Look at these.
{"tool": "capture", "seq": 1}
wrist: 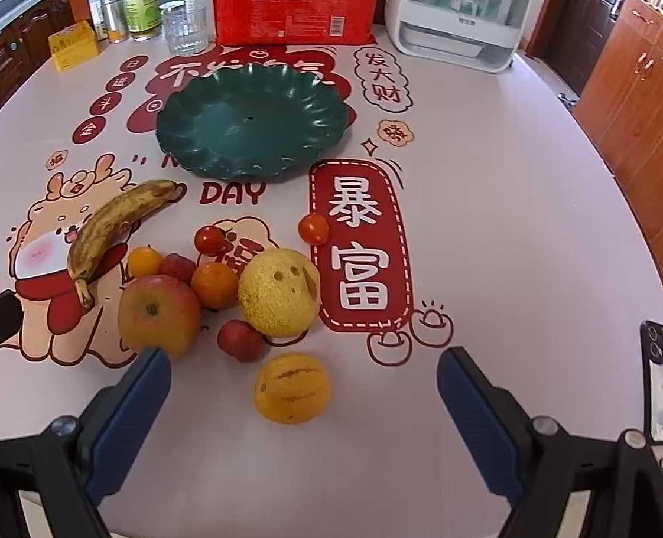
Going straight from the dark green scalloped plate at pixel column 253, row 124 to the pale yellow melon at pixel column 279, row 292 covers 27.0 centimeters.
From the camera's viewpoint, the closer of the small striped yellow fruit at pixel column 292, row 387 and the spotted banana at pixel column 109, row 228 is the small striped yellow fruit.
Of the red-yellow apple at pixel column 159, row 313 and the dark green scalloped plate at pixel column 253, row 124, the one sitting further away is the dark green scalloped plate.
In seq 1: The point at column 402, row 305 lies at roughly 32.1 centimeters from the camera.
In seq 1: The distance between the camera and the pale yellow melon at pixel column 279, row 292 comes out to 24.1 centimeters.
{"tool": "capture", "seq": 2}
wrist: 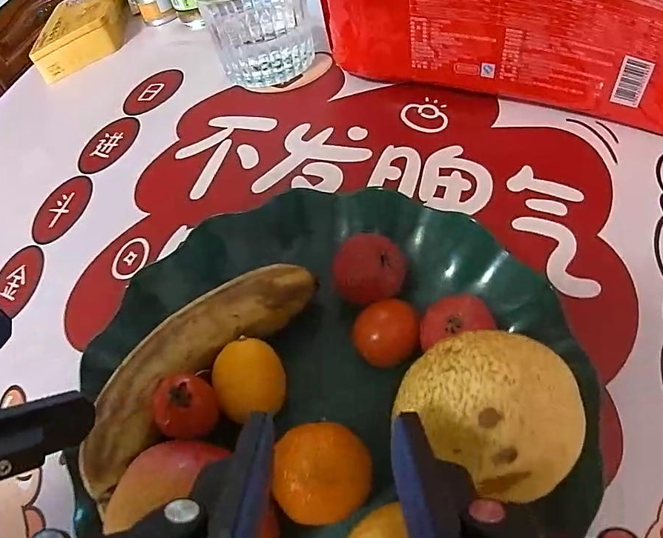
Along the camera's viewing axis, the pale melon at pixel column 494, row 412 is 11.9 centimeters out.
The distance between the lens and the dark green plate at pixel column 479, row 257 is 20.1 centimeters.
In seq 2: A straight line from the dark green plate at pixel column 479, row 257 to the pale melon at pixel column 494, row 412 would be 9.7 centimeters long.
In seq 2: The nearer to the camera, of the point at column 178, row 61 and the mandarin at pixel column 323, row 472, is the mandarin at pixel column 323, row 472.
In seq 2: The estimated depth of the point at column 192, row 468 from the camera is 13.8 centimeters.
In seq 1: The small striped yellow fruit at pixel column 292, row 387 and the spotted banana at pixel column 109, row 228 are 23.1 centimeters apart.
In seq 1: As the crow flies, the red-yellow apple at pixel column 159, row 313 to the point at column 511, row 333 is 31.1 centimeters.
